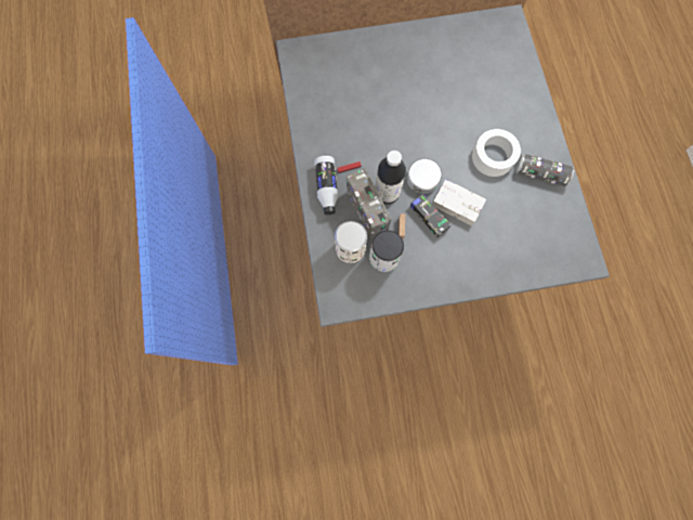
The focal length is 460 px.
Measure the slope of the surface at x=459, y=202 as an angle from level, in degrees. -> 0
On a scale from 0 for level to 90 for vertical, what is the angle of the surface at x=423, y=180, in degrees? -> 0
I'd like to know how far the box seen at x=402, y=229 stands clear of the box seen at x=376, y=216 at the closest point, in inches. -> 1
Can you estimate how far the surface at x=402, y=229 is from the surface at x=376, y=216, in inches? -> 4
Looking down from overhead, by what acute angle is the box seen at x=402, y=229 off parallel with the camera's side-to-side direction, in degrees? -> 86
